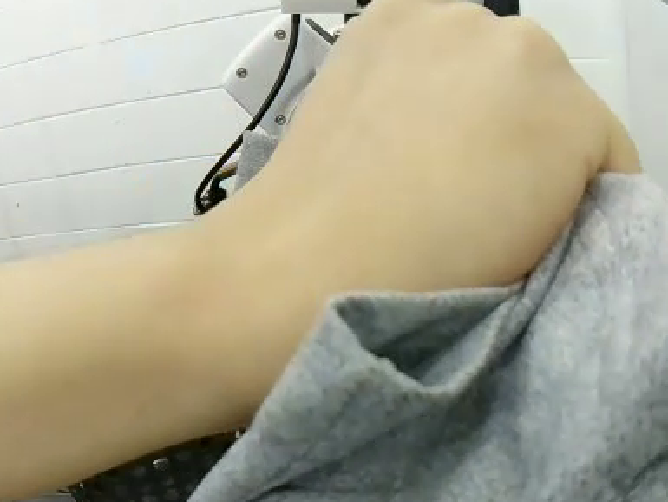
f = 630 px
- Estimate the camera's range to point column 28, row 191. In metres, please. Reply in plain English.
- The z-distance from the camera to point column 28, row 191 is 1.83 m.
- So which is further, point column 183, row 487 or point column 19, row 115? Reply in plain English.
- Between point column 183, row 487 and point column 19, row 115, the greater distance from the camera belongs to point column 19, row 115.
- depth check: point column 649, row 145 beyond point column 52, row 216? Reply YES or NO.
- NO
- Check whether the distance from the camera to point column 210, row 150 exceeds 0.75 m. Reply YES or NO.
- YES
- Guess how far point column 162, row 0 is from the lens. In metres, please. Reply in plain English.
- Point column 162, row 0 appears at a camera distance of 1.61 m.
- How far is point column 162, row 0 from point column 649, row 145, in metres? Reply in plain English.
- The straight-line distance between point column 162, row 0 and point column 649, row 145 is 1.40 m.
